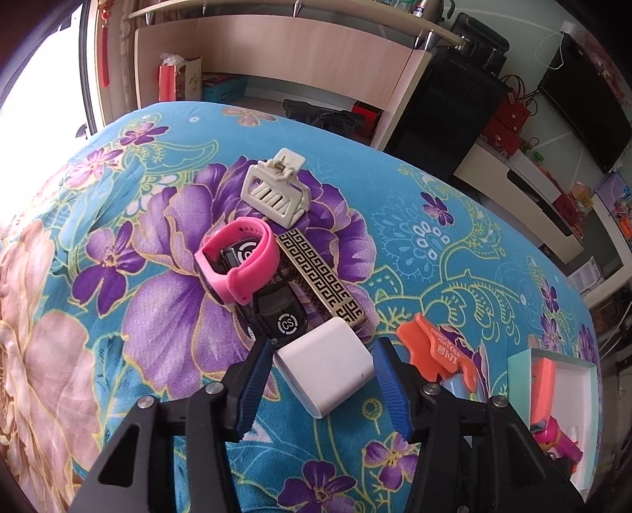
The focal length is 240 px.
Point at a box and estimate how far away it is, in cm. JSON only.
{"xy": [518, 366], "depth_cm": 15.9}
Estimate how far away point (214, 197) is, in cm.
18.1
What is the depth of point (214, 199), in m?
0.180
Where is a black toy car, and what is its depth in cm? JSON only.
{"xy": [277, 312], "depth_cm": 13.0}
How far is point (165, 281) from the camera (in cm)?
13.6
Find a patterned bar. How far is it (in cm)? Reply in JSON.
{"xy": [322, 278], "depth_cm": 15.6}
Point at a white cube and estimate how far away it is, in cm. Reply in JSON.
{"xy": [326, 364], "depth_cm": 11.8}
